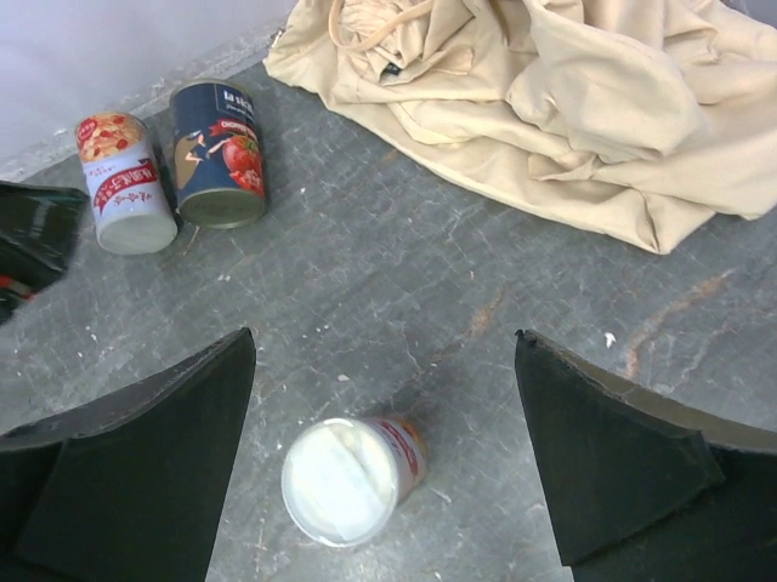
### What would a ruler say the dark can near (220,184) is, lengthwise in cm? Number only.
12.8

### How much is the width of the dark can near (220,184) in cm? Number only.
6.8

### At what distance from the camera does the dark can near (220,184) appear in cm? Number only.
37.9

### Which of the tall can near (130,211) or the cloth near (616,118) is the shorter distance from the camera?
cloth

